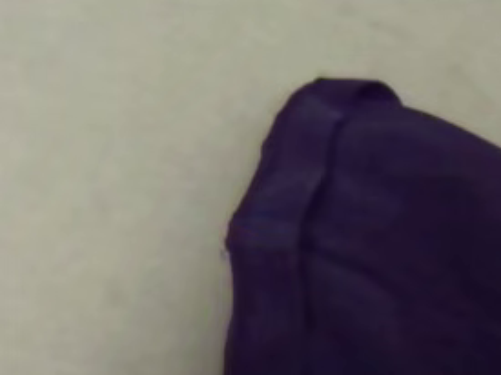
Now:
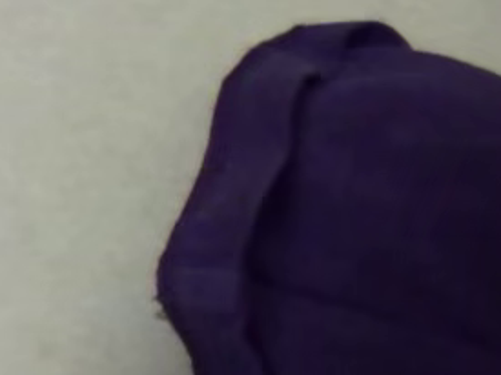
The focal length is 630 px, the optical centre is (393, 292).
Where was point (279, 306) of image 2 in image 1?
[310, 285]
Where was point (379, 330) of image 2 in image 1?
[376, 306]
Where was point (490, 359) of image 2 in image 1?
[447, 331]
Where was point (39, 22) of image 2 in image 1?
[118, 54]
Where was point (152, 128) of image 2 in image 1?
[210, 151]
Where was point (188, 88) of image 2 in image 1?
[237, 125]
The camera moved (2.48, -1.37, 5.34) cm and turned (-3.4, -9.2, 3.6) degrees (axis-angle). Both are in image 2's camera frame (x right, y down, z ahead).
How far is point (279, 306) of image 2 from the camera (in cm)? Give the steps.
Same point in image 1: (310, 285)
Lens distortion: small
Without the rotation = (310, 285) rotated by (3.4, 9.2, -3.6) degrees = (410, 250)
Disparity in x = 410 − 279 = 131 px
Pixels from centre = 410 − 393 = 17 px
Depth = (focal length × move right − pixels from centre × move ahead) ÷ disparity = (630 × 2.48 − 17 × 5.34) ÷ 131 = (1562.4 − 90.78) ÷ 131 = 1471.62 ÷ 131 = 11.2 cm
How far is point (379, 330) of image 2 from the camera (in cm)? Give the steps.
Same point in image 1: (376, 306)
Lens distortion: small
Without the rotation = (376, 306) rotated by (3.4, 9.2, -3.6) degrees = (477, 266)
Disparity in x = 477 − 379 = 98 px
Pixels from centre = 477 − 393 = 84 px
Depth = (focal length × move right − pixels from centre × move ahead) ÷ disparity = (630 × 2.48 − 84 × 5.34) ÷ 98 = (1562.4 − 448.56) ÷ 98 = 1113.84 ÷ 98 = 11.4 cm
